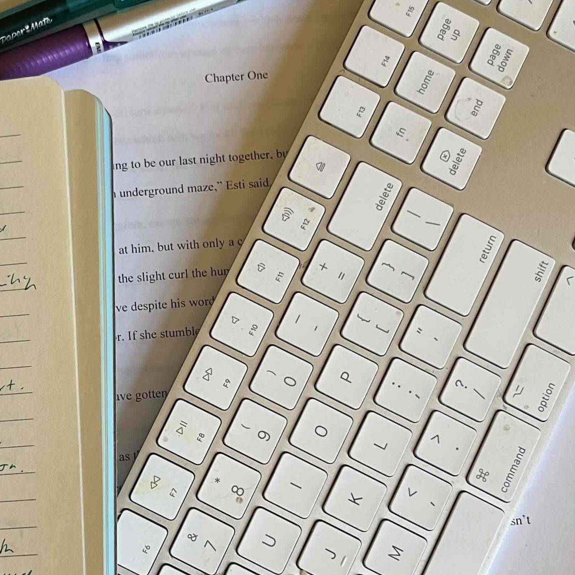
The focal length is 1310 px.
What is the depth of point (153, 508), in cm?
38.9
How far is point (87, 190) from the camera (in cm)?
39.0
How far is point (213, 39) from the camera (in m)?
0.434
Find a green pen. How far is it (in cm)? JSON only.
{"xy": [59, 9], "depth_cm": 42.8}
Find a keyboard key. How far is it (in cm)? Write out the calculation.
Position in the image: (509, 304)
Edges: (485, 359), (534, 249)
Size in pixels = sqrt((534 - 485)^2 + (359 - 249)^2) = 120 px
Real size ≈ 3.7 cm
Distance = focal length * real size / size in pixels = 1310 * 3.7 / 120 = 40.4 cm
